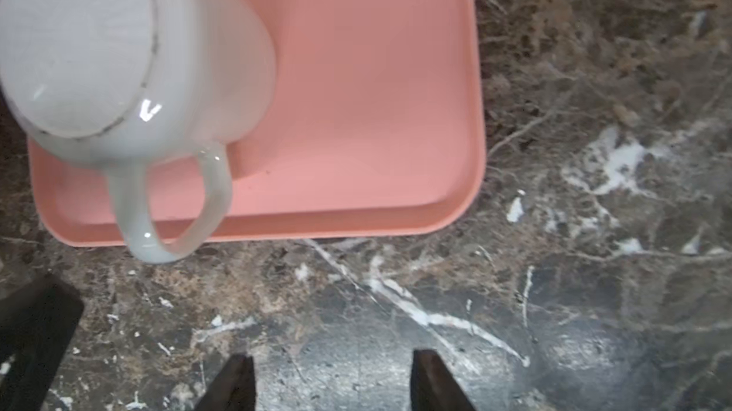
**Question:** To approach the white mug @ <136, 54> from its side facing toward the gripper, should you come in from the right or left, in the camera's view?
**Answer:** right

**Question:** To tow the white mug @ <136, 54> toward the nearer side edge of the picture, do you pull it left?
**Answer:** yes

